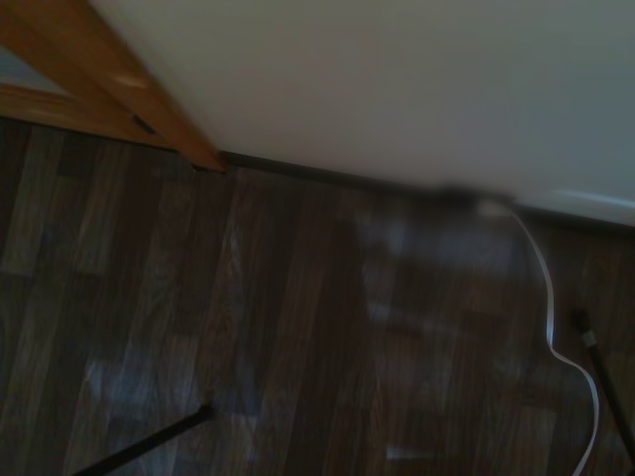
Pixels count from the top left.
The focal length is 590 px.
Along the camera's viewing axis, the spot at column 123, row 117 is 90.0 cm out.
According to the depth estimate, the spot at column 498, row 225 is 117.8 cm from the camera.
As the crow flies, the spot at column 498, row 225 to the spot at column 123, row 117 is 71.9 cm.
